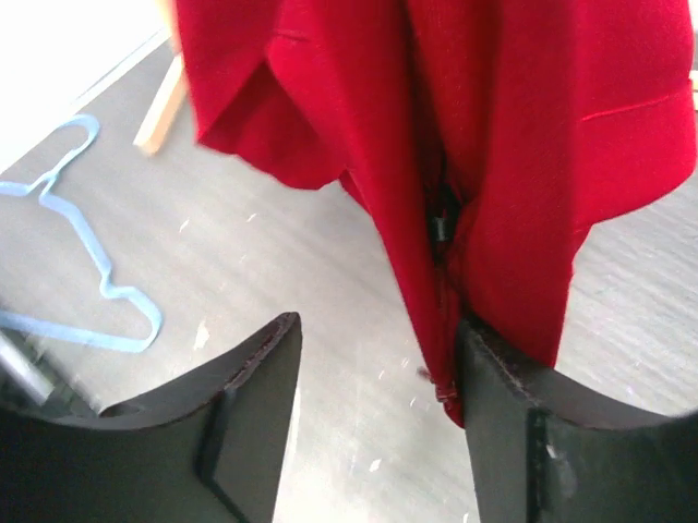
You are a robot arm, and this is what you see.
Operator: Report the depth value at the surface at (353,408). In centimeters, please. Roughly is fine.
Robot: About 39 centimeters
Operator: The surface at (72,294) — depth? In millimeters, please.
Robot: About 474 millimeters
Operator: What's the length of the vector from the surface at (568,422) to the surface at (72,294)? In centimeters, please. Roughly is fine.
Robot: About 51 centimeters
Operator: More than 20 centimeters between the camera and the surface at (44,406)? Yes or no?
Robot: Yes
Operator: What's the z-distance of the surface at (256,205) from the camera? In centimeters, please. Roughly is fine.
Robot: About 49 centimeters
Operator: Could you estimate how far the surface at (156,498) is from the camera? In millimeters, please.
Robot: About 61 millimeters
